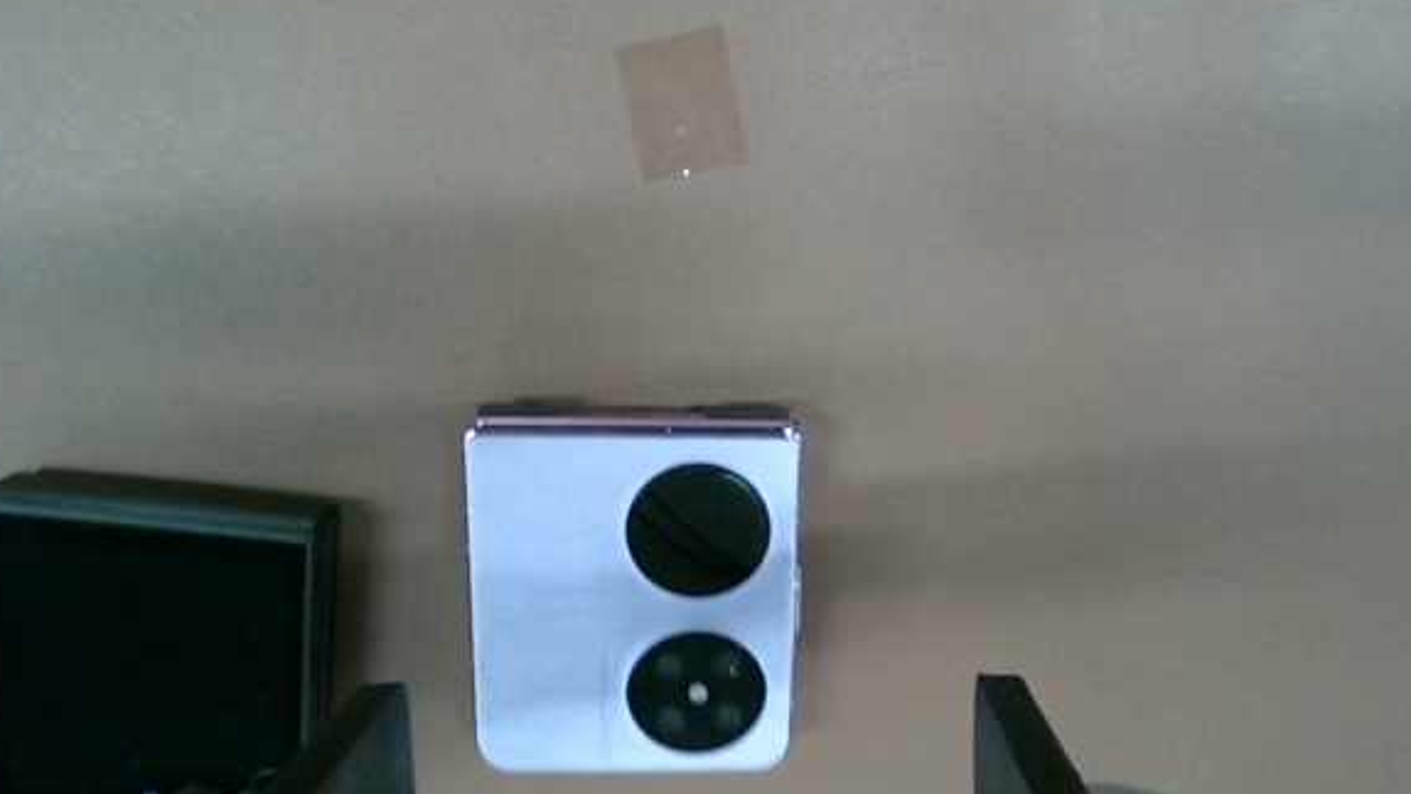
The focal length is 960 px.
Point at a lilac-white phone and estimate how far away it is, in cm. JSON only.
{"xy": [632, 588], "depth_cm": 21.5}
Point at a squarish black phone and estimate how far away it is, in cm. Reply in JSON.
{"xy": [151, 642], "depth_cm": 21.4}
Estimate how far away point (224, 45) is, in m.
0.200
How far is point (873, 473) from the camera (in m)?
0.226
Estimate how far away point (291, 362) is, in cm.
21.5
